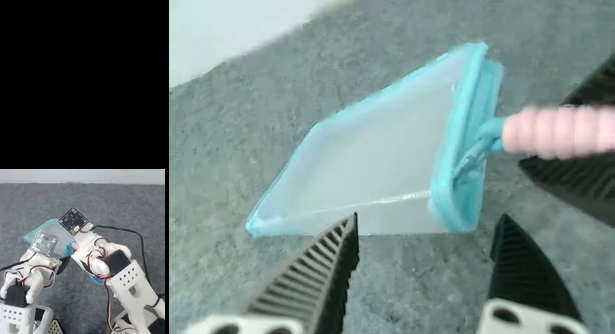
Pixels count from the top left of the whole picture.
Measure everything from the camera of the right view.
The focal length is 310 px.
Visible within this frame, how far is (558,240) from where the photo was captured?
22.8 centimetres

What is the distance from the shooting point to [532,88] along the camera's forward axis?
0.27 meters

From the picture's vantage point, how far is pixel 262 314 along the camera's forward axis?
0.08m

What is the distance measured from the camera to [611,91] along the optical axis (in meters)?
0.10

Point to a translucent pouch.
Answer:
(378,160)

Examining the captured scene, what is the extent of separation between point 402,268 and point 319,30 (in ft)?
0.91

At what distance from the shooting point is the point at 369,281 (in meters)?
0.25

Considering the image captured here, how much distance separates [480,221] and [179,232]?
11.18 inches

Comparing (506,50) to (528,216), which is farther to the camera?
(506,50)

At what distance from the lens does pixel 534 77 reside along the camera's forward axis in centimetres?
27.6

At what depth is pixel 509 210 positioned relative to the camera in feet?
0.80

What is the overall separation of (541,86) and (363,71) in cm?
16.8

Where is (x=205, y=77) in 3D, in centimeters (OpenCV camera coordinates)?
(-22.4, -11.2, 38.2)

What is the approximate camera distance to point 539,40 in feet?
0.94

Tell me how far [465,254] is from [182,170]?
0.990 feet

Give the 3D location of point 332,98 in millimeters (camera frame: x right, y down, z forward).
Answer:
(-59, -72, 320)

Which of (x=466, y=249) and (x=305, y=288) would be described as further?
(x=466, y=249)

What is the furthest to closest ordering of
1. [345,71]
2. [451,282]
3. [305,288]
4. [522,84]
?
[345,71] → [522,84] → [451,282] → [305,288]
